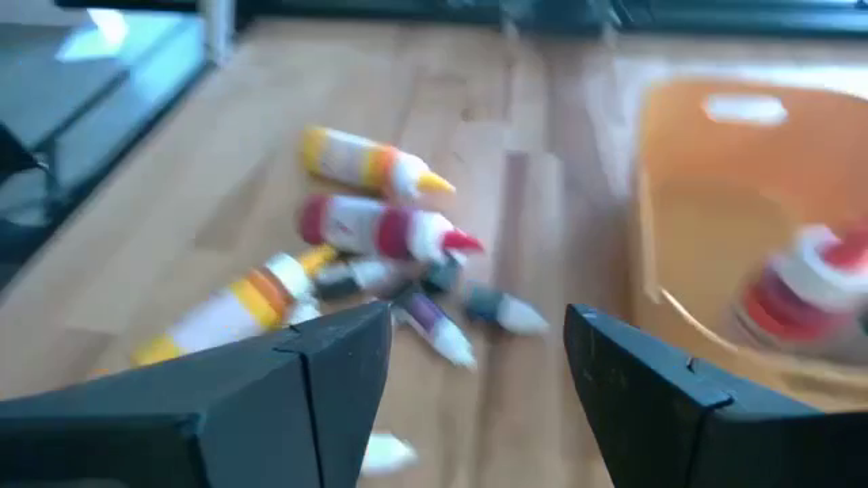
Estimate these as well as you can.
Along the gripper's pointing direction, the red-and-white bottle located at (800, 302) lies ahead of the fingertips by 59 millimetres.
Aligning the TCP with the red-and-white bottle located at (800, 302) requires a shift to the right.
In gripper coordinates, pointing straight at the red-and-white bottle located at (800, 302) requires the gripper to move down.
